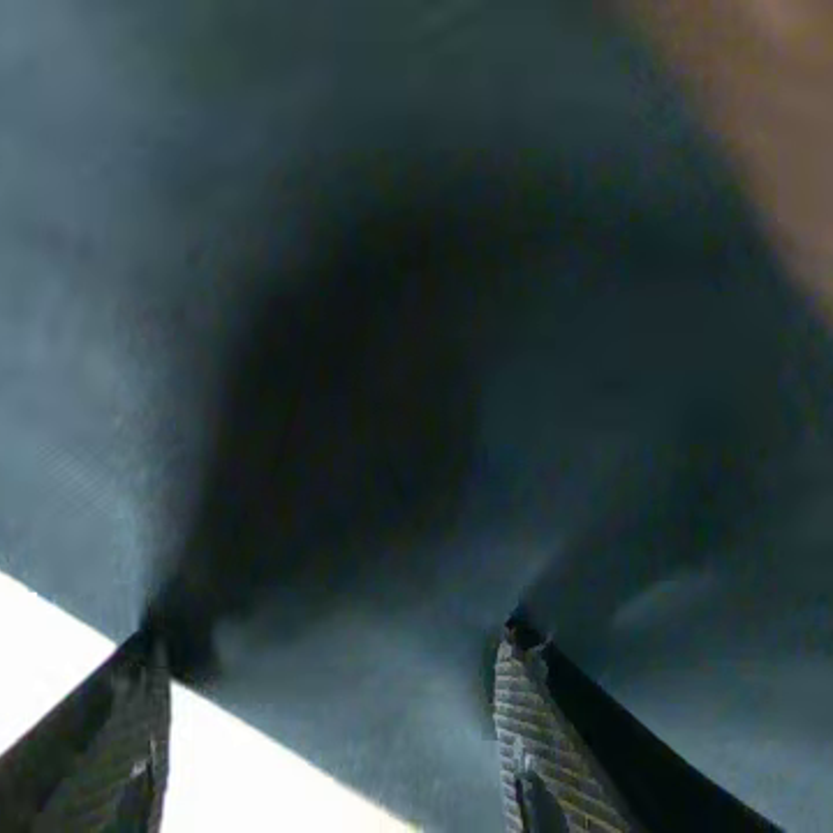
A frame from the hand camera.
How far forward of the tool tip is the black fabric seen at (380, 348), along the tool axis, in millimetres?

9 millimetres

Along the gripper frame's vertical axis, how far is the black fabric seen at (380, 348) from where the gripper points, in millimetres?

Up by 42 millimetres

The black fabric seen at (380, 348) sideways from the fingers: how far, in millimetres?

Right by 6 millimetres

